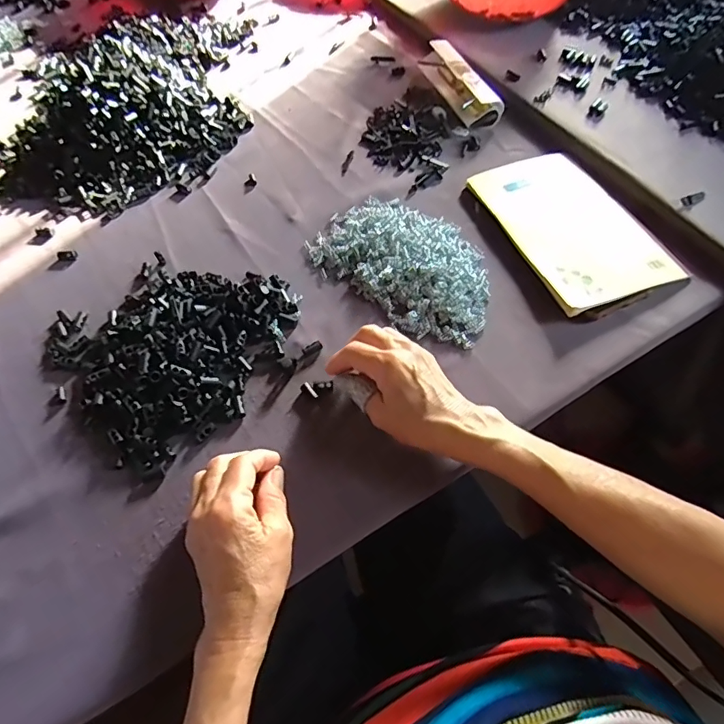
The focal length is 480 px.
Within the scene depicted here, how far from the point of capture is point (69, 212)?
0.557 meters

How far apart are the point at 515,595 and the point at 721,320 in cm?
48.1

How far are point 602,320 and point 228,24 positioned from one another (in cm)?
73.6

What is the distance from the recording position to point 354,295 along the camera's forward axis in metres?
0.478

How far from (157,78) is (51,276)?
0.289m

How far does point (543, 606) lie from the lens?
398 millimetres

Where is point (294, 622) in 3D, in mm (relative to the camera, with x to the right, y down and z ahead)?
(-61, 236, 438)

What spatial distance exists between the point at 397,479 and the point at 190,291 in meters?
0.266

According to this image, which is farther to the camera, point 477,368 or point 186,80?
point 186,80

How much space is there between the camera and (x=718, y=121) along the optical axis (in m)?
0.581

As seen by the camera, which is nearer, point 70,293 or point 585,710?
point 585,710

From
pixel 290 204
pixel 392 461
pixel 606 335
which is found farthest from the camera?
pixel 290 204

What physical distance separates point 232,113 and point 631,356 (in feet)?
1.855

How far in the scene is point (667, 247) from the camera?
50.5 cm

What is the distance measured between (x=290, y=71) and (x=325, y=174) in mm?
242

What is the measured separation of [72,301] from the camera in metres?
0.487

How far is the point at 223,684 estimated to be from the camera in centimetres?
27.6

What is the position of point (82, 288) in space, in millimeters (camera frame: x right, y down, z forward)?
(-288, -76, 496)

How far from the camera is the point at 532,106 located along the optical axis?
617 millimetres

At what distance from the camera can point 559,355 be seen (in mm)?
441

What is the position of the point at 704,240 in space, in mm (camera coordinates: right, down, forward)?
(352, -124, 495)

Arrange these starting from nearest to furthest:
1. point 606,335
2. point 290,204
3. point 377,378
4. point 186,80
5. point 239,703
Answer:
point 239,703 < point 377,378 < point 606,335 < point 290,204 < point 186,80

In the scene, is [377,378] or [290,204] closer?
[377,378]
